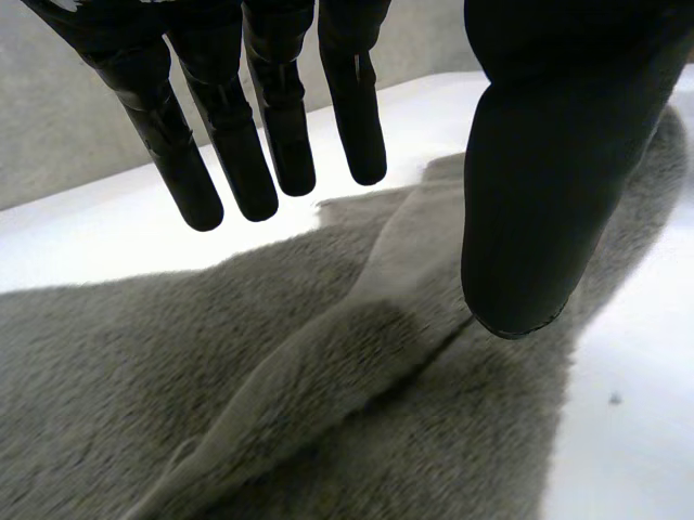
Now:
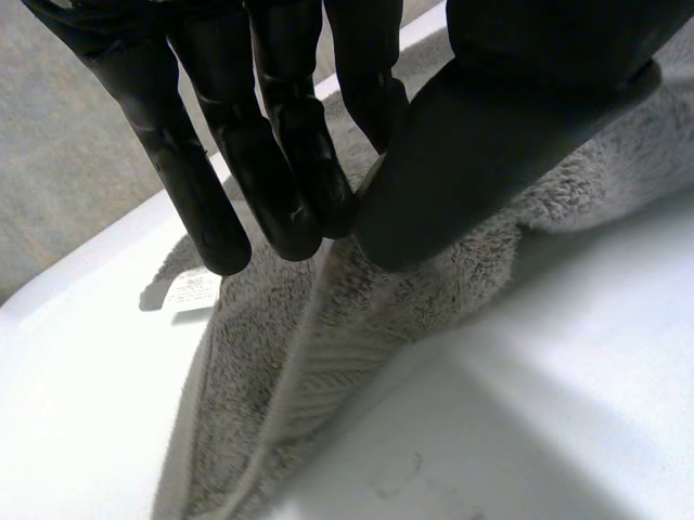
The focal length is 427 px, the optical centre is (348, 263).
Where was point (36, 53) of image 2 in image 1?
out of view
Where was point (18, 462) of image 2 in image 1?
out of view
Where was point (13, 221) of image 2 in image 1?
out of view
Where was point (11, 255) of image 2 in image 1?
out of view
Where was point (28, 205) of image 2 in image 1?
out of view
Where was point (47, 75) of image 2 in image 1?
out of view
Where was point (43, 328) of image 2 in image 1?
out of view
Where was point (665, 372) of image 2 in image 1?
out of view
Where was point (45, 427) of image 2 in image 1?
out of view
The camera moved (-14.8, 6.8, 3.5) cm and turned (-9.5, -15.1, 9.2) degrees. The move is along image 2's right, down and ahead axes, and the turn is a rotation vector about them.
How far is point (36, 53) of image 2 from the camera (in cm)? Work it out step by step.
Same point in image 1: out of view, so can't triangulate
Depth ≈ 48.8 cm
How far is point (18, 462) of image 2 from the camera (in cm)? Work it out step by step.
Same point in image 1: out of view, so can't triangulate
Depth ≈ 24.3 cm
